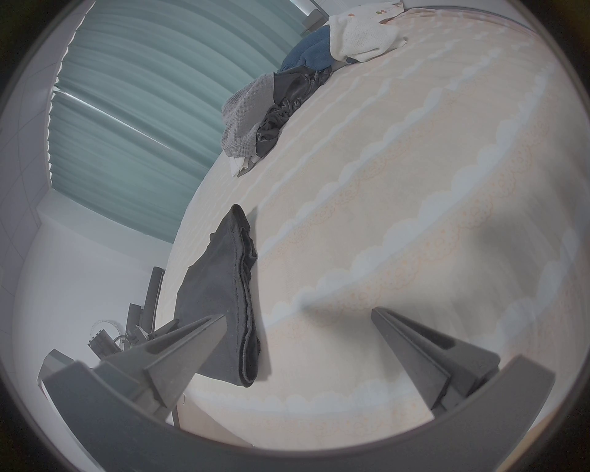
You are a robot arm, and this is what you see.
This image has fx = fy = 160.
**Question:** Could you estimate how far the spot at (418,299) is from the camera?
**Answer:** 6.8 cm.

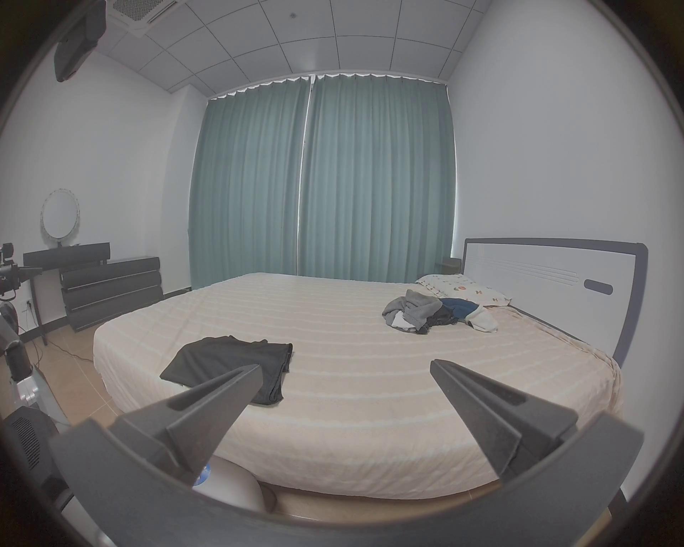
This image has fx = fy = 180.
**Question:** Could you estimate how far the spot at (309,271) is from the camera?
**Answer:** 202.3 cm.

